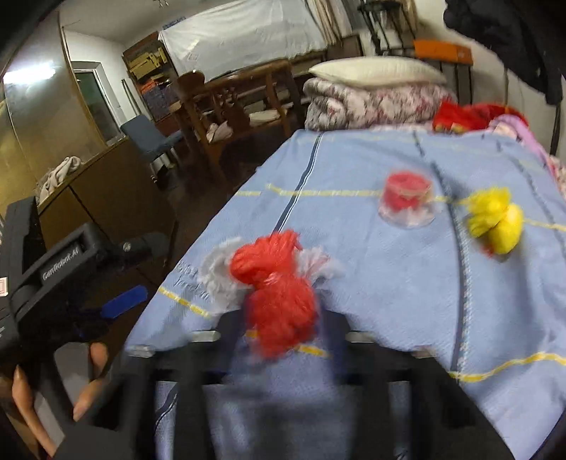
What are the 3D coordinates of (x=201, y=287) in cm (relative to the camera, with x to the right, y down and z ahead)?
(-7.6, 4.2, 18.6)

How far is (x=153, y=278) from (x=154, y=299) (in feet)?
2.348

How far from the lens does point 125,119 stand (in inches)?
65.78

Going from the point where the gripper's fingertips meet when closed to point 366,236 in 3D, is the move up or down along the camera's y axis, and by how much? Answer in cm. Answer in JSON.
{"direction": "up", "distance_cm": 4.0}

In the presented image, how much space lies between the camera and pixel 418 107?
2.332 feet

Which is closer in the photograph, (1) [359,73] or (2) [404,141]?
(2) [404,141]

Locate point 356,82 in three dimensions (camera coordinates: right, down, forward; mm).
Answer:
(296, -651, 685)

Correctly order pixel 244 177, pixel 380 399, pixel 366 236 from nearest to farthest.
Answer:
pixel 380 399 → pixel 366 236 → pixel 244 177

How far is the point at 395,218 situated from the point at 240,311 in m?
0.146

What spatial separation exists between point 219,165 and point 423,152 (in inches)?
38.34

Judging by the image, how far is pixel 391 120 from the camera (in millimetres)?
729

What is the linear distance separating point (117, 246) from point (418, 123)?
1.104 meters

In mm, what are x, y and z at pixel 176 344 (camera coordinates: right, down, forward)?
(-87, 84, 147)

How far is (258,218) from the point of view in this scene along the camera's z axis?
9.01 inches

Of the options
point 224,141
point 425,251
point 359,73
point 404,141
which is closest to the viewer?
point 425,251

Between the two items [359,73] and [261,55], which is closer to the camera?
[359,73]

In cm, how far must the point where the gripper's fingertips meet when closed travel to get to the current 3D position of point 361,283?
5.4

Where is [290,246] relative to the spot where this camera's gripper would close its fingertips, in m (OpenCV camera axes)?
(0.003, -0.033, 0.003)

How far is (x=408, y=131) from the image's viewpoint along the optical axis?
28.6 cm

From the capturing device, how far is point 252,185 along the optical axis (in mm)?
288

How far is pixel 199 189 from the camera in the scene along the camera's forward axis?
65.00 inches

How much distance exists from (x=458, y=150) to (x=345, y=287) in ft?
0.883

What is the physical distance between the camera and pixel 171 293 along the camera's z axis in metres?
0.191

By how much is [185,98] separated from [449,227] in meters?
1.081

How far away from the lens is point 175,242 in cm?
116.7

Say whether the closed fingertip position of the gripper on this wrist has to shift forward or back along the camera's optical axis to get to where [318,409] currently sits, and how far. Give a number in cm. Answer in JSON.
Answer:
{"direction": "back", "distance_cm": 3.6}

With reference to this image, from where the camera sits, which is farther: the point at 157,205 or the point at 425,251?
the point at 157,205
